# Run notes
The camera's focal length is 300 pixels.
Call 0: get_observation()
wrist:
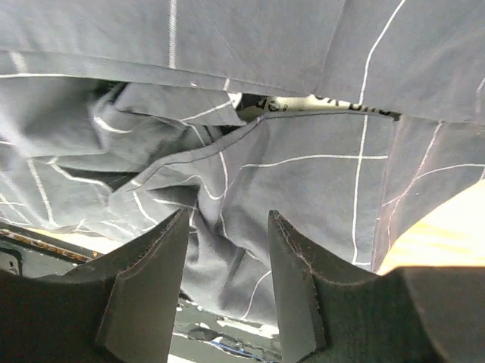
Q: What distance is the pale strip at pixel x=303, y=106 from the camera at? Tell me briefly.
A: The depth is 0.186 m.
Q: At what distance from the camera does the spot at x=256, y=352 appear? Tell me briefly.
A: The camera is 0.412 m from the spot at x=256, y=352.
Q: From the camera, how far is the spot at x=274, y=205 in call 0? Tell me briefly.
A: 0.213 m or so.
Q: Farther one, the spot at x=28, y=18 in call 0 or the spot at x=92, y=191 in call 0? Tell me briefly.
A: The spot at x=92, y=191 in call 0 is the farther one.
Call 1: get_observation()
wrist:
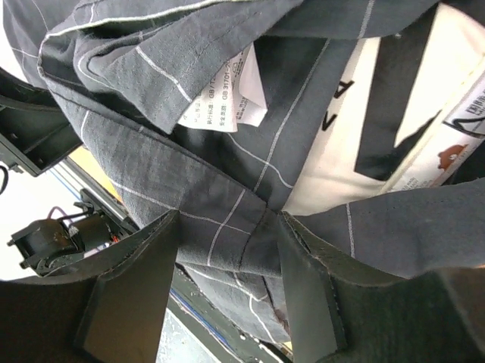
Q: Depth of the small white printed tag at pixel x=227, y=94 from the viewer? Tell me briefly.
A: About 0.117 m.
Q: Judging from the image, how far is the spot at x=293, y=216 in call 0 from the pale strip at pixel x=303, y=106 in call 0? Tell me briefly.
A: The distance is about 0.078 m.
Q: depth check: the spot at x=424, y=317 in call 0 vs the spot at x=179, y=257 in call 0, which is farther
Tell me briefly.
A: Farther: the spot at x=179, y=257 in call 0
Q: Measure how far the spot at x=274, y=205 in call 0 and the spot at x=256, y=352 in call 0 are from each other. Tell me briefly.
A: Approximately 0.301 m.
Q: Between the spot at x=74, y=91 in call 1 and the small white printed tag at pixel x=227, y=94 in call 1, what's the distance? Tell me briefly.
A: Looks like 0.090 m.
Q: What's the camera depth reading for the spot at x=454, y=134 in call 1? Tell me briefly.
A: About 0.130 m from the camera.
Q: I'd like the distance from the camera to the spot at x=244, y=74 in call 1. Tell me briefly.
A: The spot at x=244, y=74 in call 1 sits about 0.123 m away.
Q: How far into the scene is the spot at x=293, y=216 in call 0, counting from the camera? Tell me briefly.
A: I'd estimate 0.215 m.
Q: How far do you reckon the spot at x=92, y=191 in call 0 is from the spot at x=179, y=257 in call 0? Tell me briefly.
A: My estimate is 0.149 m.
